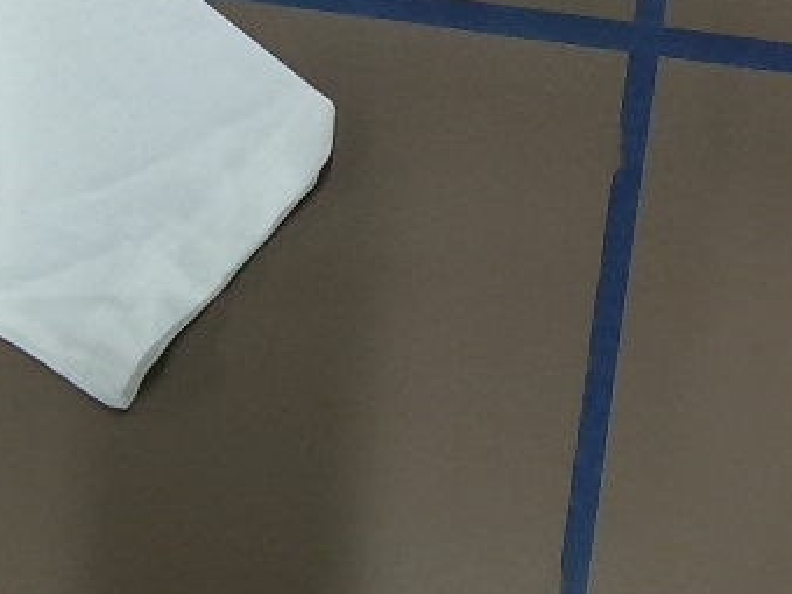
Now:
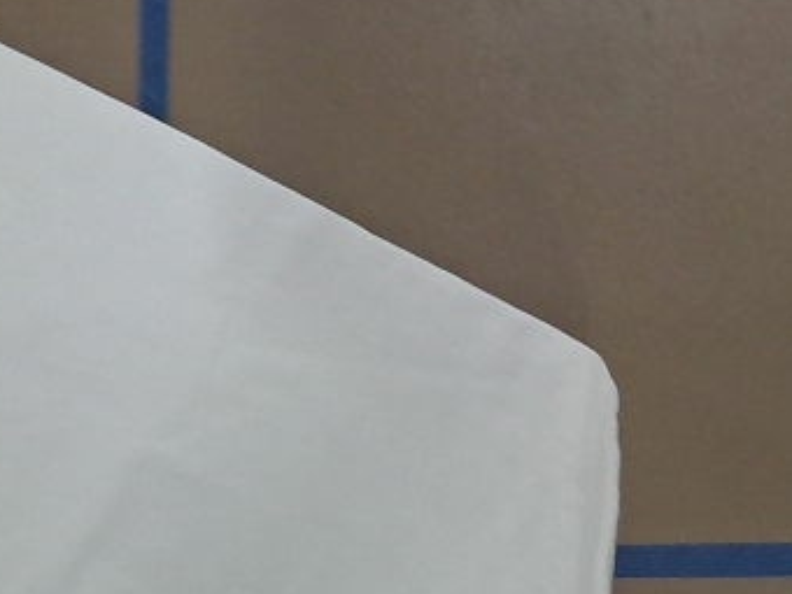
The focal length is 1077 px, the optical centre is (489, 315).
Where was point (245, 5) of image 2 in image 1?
out of view
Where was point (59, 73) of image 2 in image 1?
out of view
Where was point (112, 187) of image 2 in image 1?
out of view
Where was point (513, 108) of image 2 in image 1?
out of view
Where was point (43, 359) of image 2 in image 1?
out of view
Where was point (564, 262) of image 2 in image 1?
out of view
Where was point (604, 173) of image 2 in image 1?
out of view
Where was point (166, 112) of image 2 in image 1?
out of view
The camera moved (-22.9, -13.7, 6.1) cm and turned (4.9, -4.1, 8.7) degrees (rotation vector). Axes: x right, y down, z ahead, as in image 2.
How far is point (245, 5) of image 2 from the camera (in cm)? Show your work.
Same point in image 1: out of view, so can't triangulate
Depth by eye ≈ 34.1 cm
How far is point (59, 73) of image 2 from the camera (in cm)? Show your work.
Same point in image 1: out of view, so can't triangulate
Depth by eye ≈ 34.3 cm
